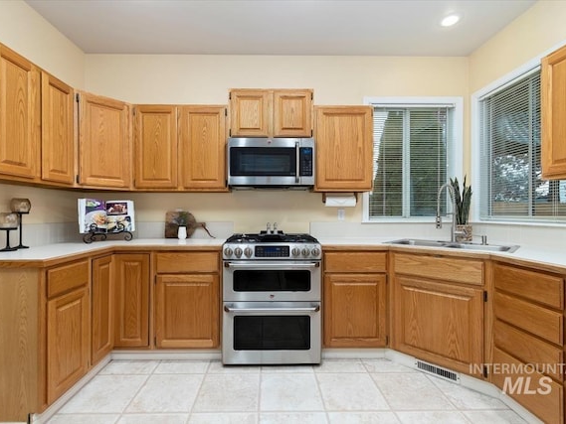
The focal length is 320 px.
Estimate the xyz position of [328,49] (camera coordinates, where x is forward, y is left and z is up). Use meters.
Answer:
(3.05, -0.43, 1.55)

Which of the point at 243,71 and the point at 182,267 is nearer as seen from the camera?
the point at 182,267

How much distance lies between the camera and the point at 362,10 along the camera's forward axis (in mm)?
2468

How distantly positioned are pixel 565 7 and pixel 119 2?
3105mm

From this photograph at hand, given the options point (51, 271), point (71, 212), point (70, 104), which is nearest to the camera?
point (51, 271)

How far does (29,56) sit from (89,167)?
0.93 metres

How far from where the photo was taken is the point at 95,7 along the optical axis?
238cm

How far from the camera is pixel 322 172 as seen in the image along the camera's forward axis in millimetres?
2850

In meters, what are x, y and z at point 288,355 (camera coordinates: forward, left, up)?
(2.46, -0.04, -1.11)

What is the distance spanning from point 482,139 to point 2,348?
3946 mm

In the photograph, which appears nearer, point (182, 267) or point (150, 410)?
point (150, 410)

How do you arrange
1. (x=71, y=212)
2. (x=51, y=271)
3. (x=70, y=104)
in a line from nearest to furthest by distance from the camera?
(x=51, y=271) → (x=70, y=104) → (x=71, y=212)

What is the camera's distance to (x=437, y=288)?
2304 millimetres

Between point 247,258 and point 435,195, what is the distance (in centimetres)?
205

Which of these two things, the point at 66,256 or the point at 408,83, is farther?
the point at 408,83

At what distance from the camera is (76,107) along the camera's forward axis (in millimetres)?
2423

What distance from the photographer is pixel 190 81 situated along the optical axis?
3130mm

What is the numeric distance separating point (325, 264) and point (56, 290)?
5.97ft

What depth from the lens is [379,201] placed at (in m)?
3.28

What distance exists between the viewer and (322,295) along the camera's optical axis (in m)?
2.57

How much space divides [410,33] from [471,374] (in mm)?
2714

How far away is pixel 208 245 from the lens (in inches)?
99.7

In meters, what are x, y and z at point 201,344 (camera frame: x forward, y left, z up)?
(2.52, 0.65, -1.05)
